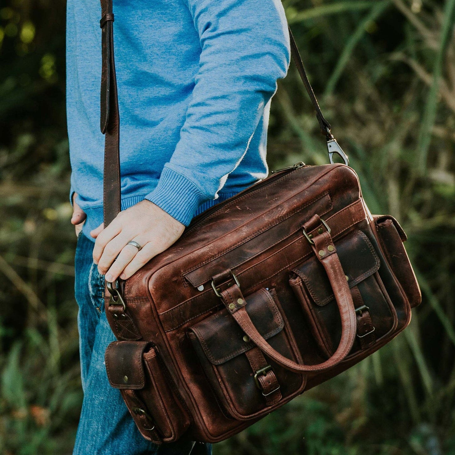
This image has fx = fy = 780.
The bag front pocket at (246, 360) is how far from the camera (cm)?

It's about 115.5 cm away.

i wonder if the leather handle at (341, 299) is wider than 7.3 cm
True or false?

True.

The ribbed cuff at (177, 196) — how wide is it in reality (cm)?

Approximately 7.0 cm.

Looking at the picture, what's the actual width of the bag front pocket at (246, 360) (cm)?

The bag front pocket at (246, 360): about 14.3 cm.

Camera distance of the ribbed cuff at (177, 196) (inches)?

Roughly 44.2 in.

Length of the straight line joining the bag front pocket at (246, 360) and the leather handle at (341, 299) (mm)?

Estimated: 178 mm.

